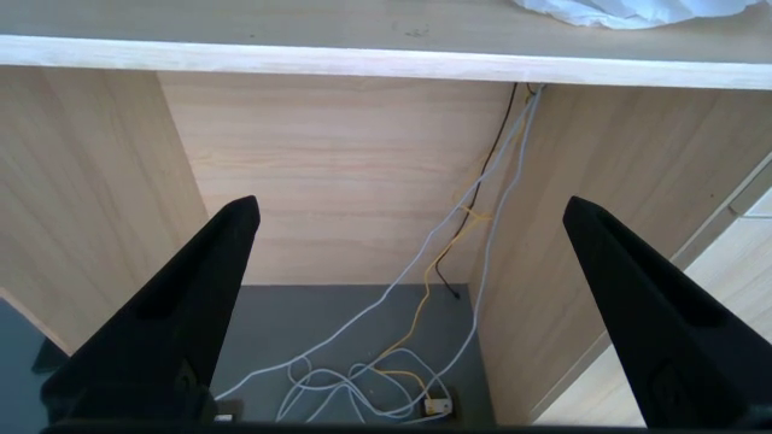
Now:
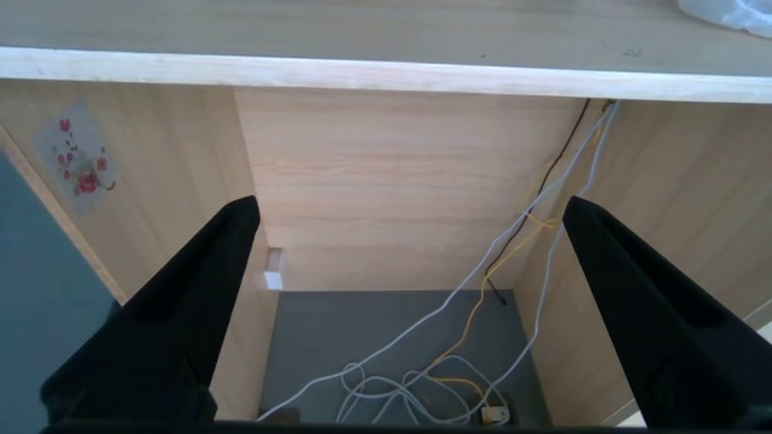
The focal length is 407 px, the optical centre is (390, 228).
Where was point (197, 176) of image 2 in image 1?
[101, 164]
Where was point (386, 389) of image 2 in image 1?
[331, 382]
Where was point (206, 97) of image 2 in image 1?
[118, 88]
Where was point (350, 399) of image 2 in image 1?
[294, 391]
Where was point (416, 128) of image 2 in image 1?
[346, 120]
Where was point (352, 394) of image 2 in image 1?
[297, 386]
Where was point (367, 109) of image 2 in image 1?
[294, 101]
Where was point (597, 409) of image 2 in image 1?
[526, 400]
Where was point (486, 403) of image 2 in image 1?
[427, 395]
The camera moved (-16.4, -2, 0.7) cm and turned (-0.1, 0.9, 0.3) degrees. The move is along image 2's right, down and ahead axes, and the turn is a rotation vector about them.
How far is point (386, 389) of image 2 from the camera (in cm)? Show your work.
Same point in image 1: (331, 382)
Lens distortion: small
Corrected for the turn = (331, 382) rotated by (0.1, -0.9, -0.3) degrees = (325, 382)
Parallax in x = 325 - 386 = -61 px
Pixels from centre = 325 - 390 = -65 px
Depth = (focal length * move right - pixels from centre * move ahead) / parallax = (407 * (-16.4) - (-65) * 0.7) / (-61) = (-6674.8 - (-45.5)) / (-61) = -6629.3 / (-61) = 108.7 cm
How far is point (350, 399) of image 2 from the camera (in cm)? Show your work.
Same point in image 1: (294, 391)
Lens distortion: small
Corrected for the turn = (294, 391) rotated by (0.1, -0.9, -0.3) degrees = (288, 391)
Parallax in x = 288 - 350 = -62 px
Pixels from centre = 288 - 390 = -102 px
Depth = (focal length * move right - pixels from centre * move ahead) / parallax = (407 * (-16.4) - (-102) * 0.7) / (-62) = (-6674.8 - (-71.4)) / (-62) = -6603.4 / (-62) = 106.5 cm
